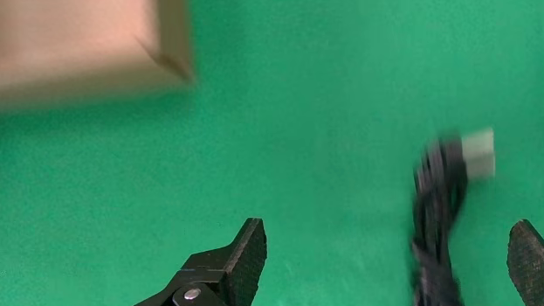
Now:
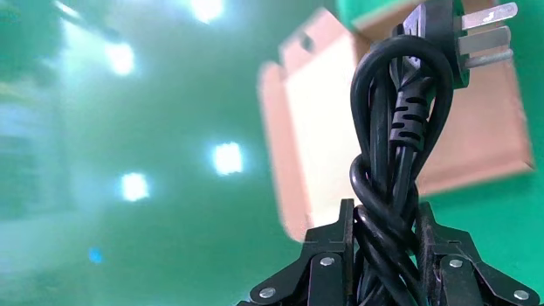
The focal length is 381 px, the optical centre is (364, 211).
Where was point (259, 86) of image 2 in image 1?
out of view
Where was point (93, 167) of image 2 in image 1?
out of view
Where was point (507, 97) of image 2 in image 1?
out of view
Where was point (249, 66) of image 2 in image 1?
out of view
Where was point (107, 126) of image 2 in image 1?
out of view
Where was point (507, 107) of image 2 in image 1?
out of view
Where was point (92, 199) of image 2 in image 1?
out of view
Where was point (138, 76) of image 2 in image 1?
out of view
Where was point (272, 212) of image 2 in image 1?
out of view
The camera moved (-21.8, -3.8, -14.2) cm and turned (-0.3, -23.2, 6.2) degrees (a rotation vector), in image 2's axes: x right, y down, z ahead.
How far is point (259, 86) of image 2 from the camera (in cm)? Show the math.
In image 1: out of view, so can't triangulate
Estimated depth ~ 65.3 cm
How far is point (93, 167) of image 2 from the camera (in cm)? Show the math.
In image 1: out of view, so can't triangulate
Estimated depth ~ 89.5 cm
